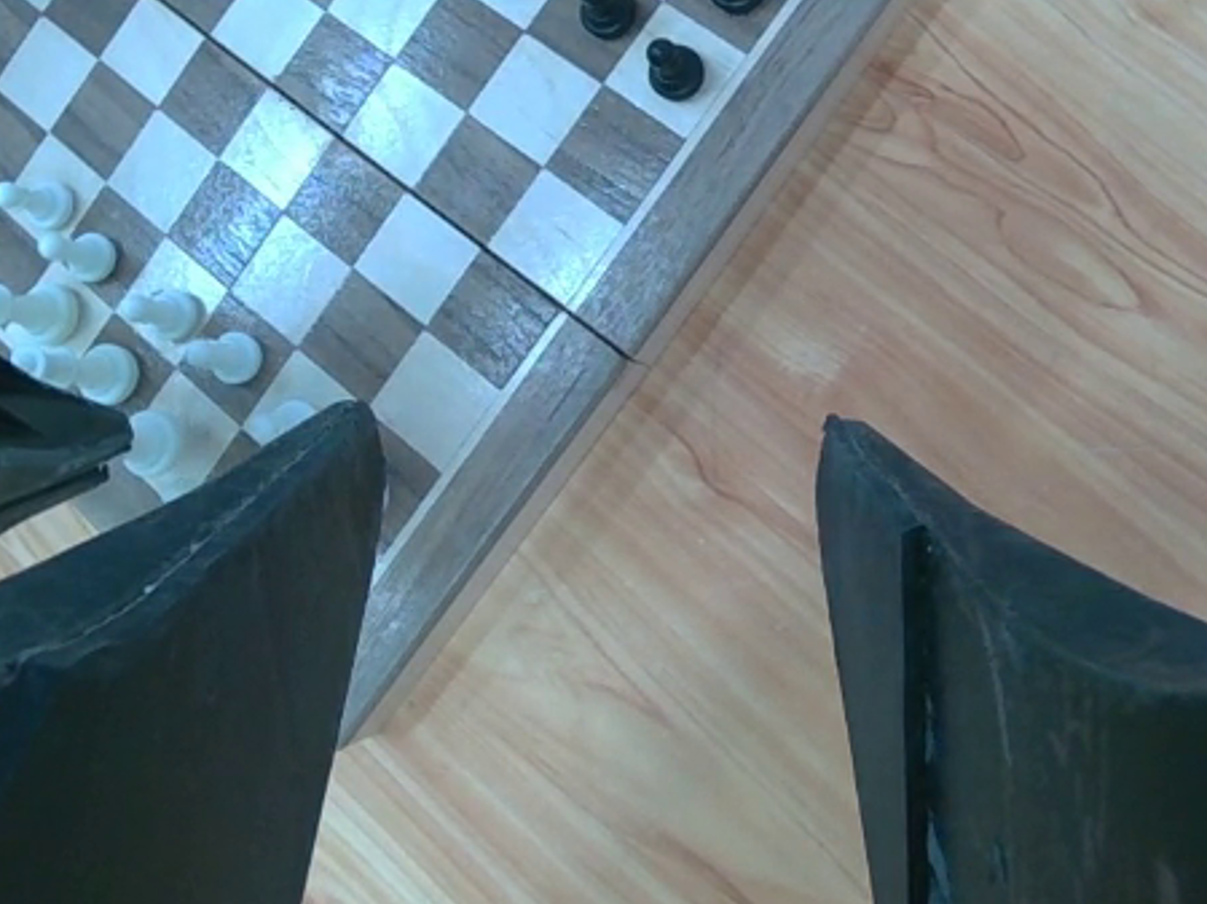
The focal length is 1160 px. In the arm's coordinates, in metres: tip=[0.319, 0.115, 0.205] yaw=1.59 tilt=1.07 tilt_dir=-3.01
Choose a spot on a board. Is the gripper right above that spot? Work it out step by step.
Board: pixel (363, 154)
Where the gripper would land: (768, 474)
Gap right in the picture: about -0.117 m
Gap up in the picture: about 0.097 m
Picture right, in the arm's axes = (cos(yaw), sin(yaw)) = (cos(1.59), sin(1.59)) = (-0.019, 1.000)
Picture up, in the arm's axes = (-sin(yaw), cos(yaw)) = (-1.000, -0.019)
Move = gap right * picture right + gap up * picture up = -0.117 * (-0.019, 1.000) + 0.097 * (-1.000, -0.019) = (-0.095, -0.119) m
New position = tip + move = (0.319, 0.115) + (-0.095, -0.119) = (0.224, -0.004) m
Length of the move = sqrt((-0.095)^2 + (-0.119)^2) = 0.152 m
Lined up (within 0.02 m)? 0.152 >= 0.02, so no
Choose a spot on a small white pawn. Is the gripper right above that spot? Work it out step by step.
Small white pawn: pixel (38, 202)
Where the gripper would land: (768, 474)
Gap right in the picture: about -0.232 m
Gap up in the picture: about 0.090 m
Picture right, in the arm's axes = (cos(yaw), sin(yaw)) = (cos(1.59), sin(1.59)) = (-0.019, 1.000)
Picture up, in the arm's axes = (-sin(yaw), cos(yaw)) = (-1.000, -0.019)
Move = gap right * picture right + gap up * picture up = -0.232 * (-0.019, 1.000) + 0.090 * (-1.000, -0.019) = (-0.086, -0.234) m
New position = tip + move = (0.319, 0.115) + (-0.086, -0.234) = (0.233, -0.119) m
Length of the move = sqrt((-0.086)^2 + (-0.234)^2) = 0.249 m
Lined up (within 0.02 m)? 0.249 >= 0.02, so no
